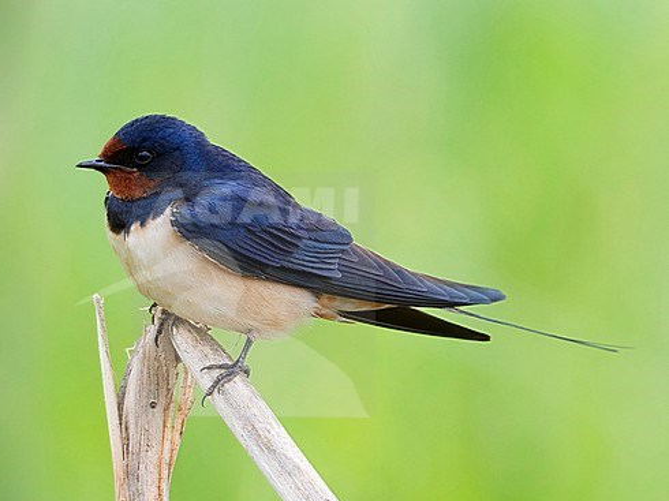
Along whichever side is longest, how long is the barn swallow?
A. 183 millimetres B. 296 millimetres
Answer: A
